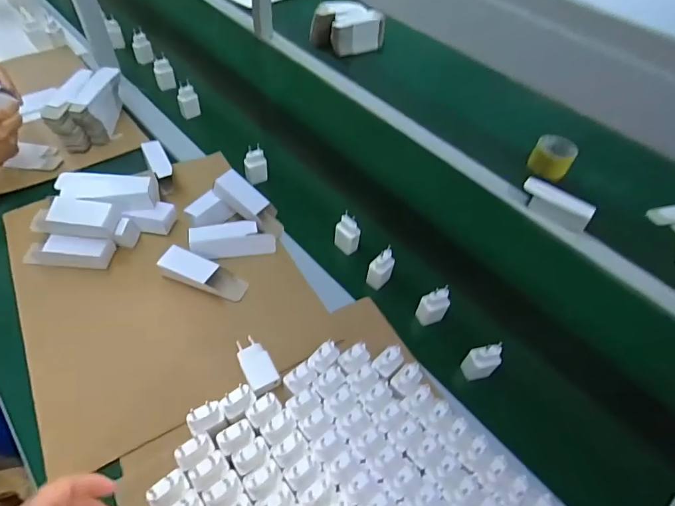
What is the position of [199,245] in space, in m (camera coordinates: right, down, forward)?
(-0.218, -0.012, 0.646)

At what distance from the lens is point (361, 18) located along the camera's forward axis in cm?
111.9

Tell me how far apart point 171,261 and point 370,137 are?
0.669 meters

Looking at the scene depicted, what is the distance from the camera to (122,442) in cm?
50.0

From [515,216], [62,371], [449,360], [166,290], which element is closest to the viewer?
[62,371]

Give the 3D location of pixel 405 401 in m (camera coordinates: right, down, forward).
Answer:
(0.084, 0.184, 0.506)

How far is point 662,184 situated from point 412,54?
71.0 centimetres

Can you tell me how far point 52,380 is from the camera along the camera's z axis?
1.754 ft

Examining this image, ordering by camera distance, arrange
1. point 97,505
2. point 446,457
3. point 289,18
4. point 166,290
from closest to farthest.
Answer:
point 97,505 < point 446,457 < point 166,290 < point 289,18

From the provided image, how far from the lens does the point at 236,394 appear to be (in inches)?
18.78

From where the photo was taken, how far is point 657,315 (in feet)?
2.508

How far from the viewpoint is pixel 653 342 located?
83.4cm

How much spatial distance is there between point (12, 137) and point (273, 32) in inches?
29.94

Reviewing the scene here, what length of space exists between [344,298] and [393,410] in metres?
0.205

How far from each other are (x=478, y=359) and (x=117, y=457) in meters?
0.470

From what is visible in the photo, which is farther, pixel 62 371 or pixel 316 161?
pixel 316 161

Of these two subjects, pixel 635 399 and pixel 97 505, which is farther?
pixel 635 399

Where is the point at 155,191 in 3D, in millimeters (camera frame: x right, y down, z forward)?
(-314, -106, 706)

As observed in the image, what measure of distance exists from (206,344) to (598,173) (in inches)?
42.06

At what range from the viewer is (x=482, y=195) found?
2.635 feet

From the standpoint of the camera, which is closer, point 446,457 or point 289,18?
point 446,457

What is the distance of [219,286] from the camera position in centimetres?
63.0

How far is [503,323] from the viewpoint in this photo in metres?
0.730
